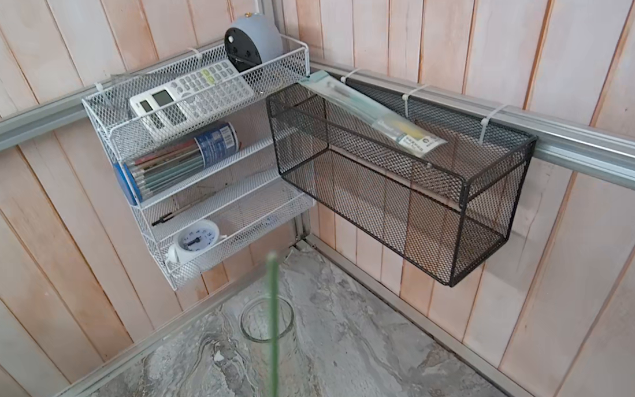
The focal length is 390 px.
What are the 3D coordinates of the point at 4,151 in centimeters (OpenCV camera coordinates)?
(-43.4, -6.1, 49.8)

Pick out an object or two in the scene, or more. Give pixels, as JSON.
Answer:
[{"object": "clear vase", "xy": [282, 367]}]

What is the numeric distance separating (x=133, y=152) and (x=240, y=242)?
0.27 m

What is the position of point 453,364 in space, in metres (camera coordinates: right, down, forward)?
(0.219, 0.257, 0.643)

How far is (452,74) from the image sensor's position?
50.2 cm

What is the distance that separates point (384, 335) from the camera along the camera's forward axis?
0.70m

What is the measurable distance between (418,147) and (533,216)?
180 millimetres

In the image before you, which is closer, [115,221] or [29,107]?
[29,107]

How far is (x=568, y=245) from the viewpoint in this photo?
500 mm

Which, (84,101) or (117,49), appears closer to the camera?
(84,101)

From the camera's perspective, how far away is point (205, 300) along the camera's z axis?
2.618ft

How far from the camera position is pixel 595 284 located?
19.51 inches

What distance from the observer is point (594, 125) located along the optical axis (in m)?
0.42

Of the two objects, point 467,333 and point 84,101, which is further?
point 467,333

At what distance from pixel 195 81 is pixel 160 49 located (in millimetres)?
94

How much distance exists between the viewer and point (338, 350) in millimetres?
680

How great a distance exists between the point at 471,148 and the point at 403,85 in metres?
0.13

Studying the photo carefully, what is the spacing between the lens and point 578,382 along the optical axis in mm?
560
